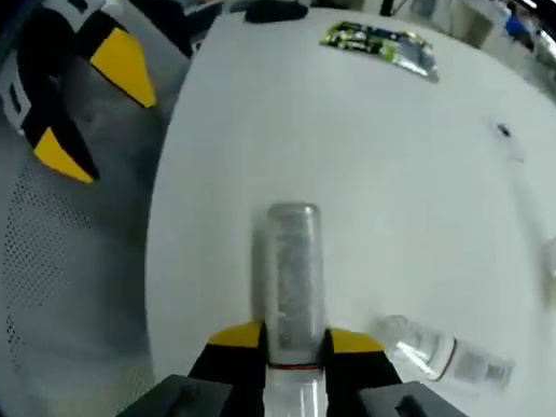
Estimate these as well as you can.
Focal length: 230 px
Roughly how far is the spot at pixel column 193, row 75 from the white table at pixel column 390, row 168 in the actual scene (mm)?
222
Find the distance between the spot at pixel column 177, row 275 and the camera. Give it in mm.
131
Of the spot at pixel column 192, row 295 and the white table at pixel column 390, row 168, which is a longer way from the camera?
white table at pixel column 390, row 168
